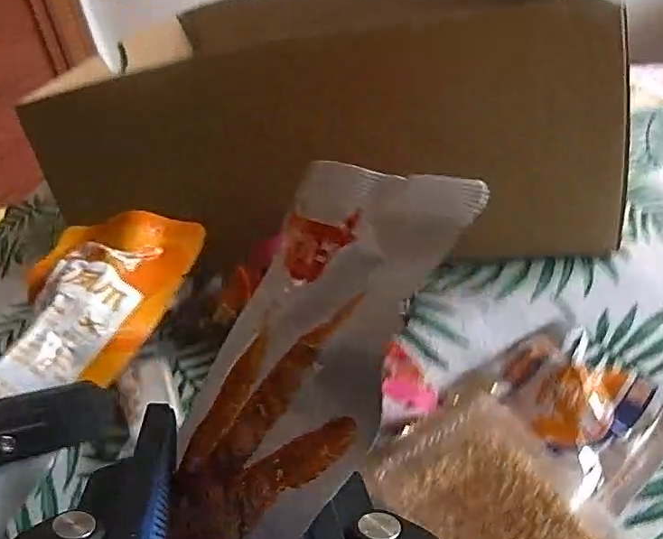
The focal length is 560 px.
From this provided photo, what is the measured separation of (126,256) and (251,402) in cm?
11.2

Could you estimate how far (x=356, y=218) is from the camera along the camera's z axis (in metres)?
0.093

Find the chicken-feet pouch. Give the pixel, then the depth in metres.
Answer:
(290,400), 0.087 metres

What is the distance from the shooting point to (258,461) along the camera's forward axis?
0.087 metres

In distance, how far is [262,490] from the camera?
8.4 cm

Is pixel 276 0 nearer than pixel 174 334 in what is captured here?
No

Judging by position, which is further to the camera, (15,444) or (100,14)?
(100,14)

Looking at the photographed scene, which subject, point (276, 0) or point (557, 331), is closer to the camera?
point (557, 331)

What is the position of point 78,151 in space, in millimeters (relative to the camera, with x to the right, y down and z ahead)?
(-128, -62, 260)

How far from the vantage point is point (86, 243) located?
0.624 ft

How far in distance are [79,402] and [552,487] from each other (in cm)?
13.8

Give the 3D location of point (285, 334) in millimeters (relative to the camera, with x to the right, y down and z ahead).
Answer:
(-8, 11, 95)

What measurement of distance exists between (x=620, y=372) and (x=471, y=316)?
0.241 ft

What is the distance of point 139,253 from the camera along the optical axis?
18.8cm

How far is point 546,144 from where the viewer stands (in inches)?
8.70

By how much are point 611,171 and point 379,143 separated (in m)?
0.105

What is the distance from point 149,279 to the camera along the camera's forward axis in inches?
7.27

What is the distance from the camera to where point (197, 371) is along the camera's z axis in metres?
0.229
